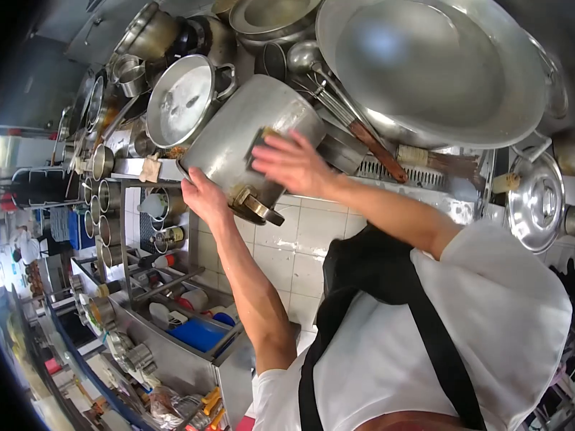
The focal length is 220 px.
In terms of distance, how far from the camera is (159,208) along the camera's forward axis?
1.285 m

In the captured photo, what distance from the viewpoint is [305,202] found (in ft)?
4.625

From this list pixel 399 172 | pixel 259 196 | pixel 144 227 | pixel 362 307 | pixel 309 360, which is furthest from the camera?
pixel 144 227

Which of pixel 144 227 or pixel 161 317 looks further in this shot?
pixel 144 227

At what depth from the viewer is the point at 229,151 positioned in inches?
15.49

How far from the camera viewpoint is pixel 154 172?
77.6 centimetres

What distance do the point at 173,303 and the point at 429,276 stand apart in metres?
1.507

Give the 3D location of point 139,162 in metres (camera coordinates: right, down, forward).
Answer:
(-0.664, -0.226, 0.811)

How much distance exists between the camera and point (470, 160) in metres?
0.493

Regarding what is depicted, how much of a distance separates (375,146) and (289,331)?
1.576 ft

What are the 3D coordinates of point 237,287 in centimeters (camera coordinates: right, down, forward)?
(-8.7, 12.1, 35.8)

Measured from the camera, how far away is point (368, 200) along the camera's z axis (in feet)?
1.256

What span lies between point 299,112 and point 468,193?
1.614 ft

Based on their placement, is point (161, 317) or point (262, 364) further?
point (161, 317)

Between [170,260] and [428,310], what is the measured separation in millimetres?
1701

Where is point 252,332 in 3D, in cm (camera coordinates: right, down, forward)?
(-6.6, 20.4, 35.0)

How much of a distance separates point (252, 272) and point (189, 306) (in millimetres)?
1287

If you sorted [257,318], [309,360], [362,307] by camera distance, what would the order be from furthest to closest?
[257,318]
[362,307]
[309,360]

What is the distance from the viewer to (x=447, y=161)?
492 millimetres

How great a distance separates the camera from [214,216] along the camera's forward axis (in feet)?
1.159

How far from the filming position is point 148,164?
793 mm

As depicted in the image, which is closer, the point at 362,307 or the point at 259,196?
the point at 362,307

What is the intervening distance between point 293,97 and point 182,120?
0.340 m
